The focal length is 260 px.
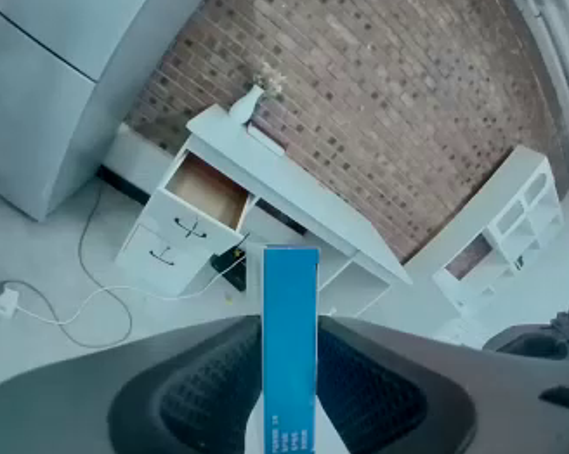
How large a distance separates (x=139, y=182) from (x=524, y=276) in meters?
3.413

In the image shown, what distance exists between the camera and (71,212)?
112.7cm

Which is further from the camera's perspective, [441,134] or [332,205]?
[441,134]

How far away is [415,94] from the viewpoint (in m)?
1.442

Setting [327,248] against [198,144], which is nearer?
[198,144]

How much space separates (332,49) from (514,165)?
1.712 meters

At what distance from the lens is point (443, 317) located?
159.9 centimetres

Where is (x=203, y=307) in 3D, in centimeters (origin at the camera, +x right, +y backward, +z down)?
(-42.9, -136.8, 43.8)

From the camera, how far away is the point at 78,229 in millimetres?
1103

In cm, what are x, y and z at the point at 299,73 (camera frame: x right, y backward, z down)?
(8.1, -131.0, -85.8)

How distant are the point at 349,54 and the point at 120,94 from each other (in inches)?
48.35

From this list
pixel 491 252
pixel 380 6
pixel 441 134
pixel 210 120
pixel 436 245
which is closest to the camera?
pixel 210 120

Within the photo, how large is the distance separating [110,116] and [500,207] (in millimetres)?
2529

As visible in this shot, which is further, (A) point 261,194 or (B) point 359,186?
(B) point 359,186

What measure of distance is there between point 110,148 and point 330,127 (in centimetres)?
132.8

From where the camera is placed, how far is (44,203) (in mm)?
888

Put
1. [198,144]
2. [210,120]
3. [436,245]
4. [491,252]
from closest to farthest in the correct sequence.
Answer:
[198,144], [210,120], [436,245], [491,252]

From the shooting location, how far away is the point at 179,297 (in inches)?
51.33

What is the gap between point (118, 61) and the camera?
74.1cm

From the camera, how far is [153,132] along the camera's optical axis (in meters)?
1.373

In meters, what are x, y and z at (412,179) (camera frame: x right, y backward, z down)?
(0.930, -1.768, -0.333)

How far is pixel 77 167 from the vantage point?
100.9 cm

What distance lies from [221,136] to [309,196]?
498 millimetres
